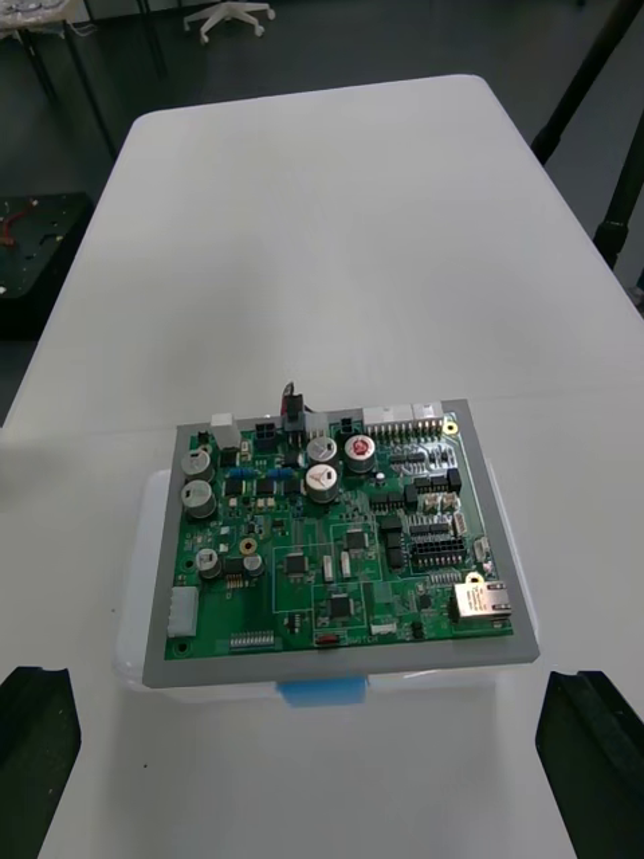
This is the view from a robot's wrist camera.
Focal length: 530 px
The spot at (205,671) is 14.1 centimetres above the table.
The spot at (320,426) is 15.5 centimetres above the table.
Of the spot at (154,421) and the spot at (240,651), the spot at (240,651) is higher.
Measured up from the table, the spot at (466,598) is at 15.5 centimetres.
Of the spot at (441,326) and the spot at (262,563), the spot at (262,563) is higher.
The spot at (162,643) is 14.3 centimetres above the table.
